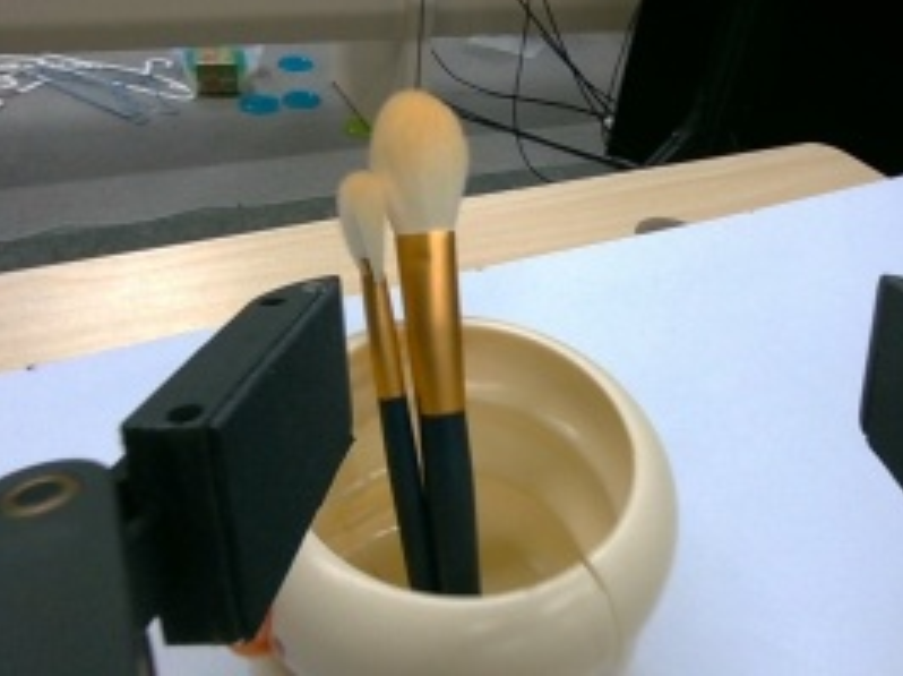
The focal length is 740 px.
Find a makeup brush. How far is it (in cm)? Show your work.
Location: (415, 137)
Edge pixels: (417, 89), (428, 507)
Span in the image = √((428 - 417)² + (507 - 89)²) = 418 px
Actual span ≈ 10.3 cm
Distance = focal length · actual span / span in the image = 740 · 10.3 / 418 = 18.2 cm
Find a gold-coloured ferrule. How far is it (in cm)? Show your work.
Location: (422, 249)
Edge pixels: (425, 232), (437, 412)
Span in the image = √((437 - 425)² + (412 - 232)²) = 180 px
Actual span ≈ 4.4 cm
Distance = focal length · actual span / span in the image = 740 · 4.4 / 180 = 18.1 cm
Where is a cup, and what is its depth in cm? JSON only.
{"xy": [572, 463], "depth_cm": 20.7}
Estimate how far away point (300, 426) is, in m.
0.08
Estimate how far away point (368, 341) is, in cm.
19.2
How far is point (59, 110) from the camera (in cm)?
176.9
